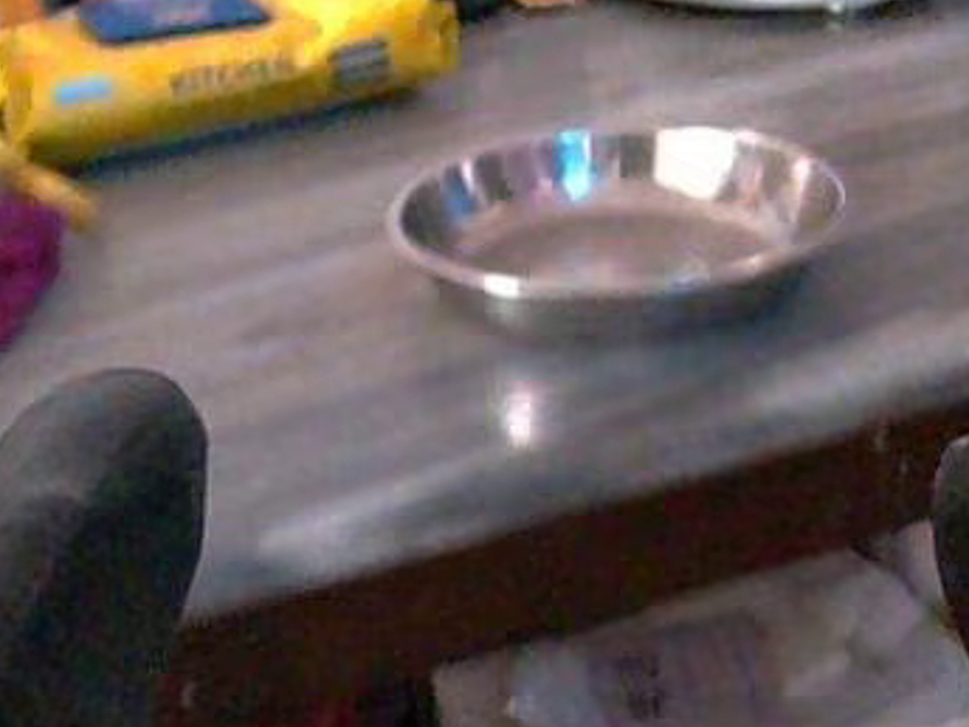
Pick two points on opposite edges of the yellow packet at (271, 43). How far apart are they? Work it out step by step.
Actual span ~ 23.4 cm
Edges: (2, 106), (449, 3)
Span in pixels = sqrt((449 - 2)**2 + (106 - 3)**2) = 459 px
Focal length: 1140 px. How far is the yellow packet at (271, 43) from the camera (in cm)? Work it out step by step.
Distance = focal length * actual span / span in pixels = 1140 * 23.4 / 459 = 58.1 cm
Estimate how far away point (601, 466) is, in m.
0.311
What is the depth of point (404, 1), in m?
0.595
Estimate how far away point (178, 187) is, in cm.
53.5
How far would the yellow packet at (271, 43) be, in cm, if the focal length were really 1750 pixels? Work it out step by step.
Distance = focal length * actual span / span in pixels = 1750 * 23.4 / 459 = 89.2 cm
